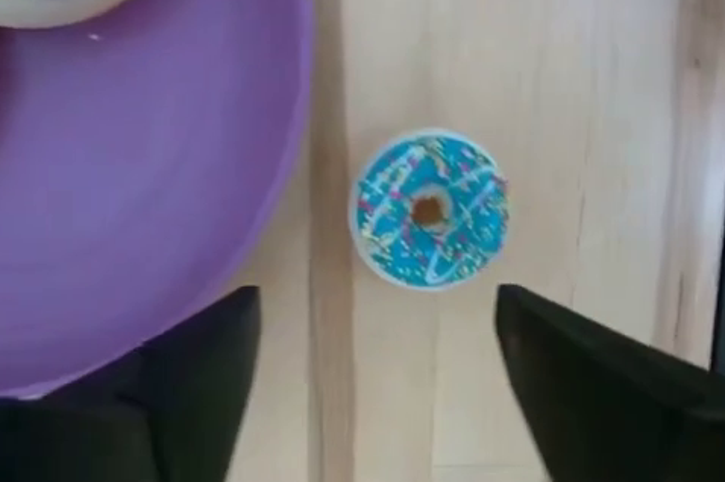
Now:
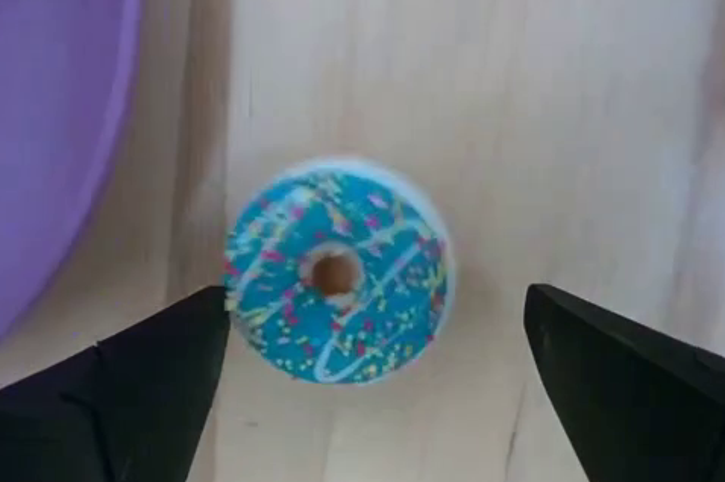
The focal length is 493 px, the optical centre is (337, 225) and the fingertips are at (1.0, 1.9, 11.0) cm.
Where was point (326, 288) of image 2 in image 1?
[422, 221]
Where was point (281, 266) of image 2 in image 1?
[400, 203]
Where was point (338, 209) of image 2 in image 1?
[442, 159]
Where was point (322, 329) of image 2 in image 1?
[429, 245]
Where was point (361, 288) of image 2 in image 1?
[452, 216]
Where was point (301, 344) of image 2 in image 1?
[417, 256]
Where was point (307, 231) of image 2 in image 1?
[419, 176]
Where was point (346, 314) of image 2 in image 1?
[444, 234]
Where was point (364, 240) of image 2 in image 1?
[458, 180]
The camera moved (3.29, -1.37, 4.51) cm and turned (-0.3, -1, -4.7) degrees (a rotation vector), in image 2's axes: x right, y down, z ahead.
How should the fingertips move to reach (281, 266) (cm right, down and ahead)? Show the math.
Match in image 1: (400, 203)
Lens distortion: small
With the camera's turn undone = (400, 203) rotated by (0.3, 1, 4.7) degrees = (410, 206)
Shift in x = 410 − 281 = 129 px
Pixels from centre = 410 − 337 = 73 px
Depth = (focal length × move right − pixels from centre × move ahead) ÷ shift = (493 × 3.29 − 73 × 4.51) ÷ 129 = (1621.97 − 329.23) ÷ 129 = 1292.74 ÷ 129 = 10.0 cm
Right of the camera = (x − centre x) × depth ÷ focal length = (281 − 337) × 10.0 ÷ 493 = -1.1 cm
Down from the camera = (y − centre y) × depth ÷ focal length = (266 − 225) × 10.0 ÷ 493 = 0.8 cm
From the fingertips = (right, down, depth) − fingertips = (-1.1, 0.8, 10.0) − (1.0, 1.9, 11.0) = (-2.1, -1.1, -1.0) cm
Would closing now pinch that exact spot? maybe
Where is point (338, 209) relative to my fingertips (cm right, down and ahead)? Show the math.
Match in image 1: (442, 159)
Lens distortion: small
With the camera's turn undone = (442, 159) rotated by (0.3, 1, 4.7) degrees = (456, 165)
Shift in x = 456 − 338 = 118 px
Pixels from centre = 456 − 337 = 119 px
Depth = (focal length × move right − pixels from centre × move ahead) ÷ shift = (493 × 3.29 − 119 × 4.51) ÷ 118 = (1621.97 − 536.69) ÷ 118 = 1085.28 ÷ 118 = 9.2 cm
Right of the camera = (x − centre x) × depth ÷ focal length = (338 − 337) × 9.2 ÷ 493 = 0.0 cm
Down from the camera = (y − centre y) × depth ÷ focal length = (209 − 225) × 9.2 ÷ 493 = -0.3 cm
From the fingertips = (right, down, depth) − fingertips = (0.0, -0.3, 9.2) − (1.0, 1.9, 11.0) = (-1.0, -2.2, -1.8) cm
Would closing now pinch that exact spot? no
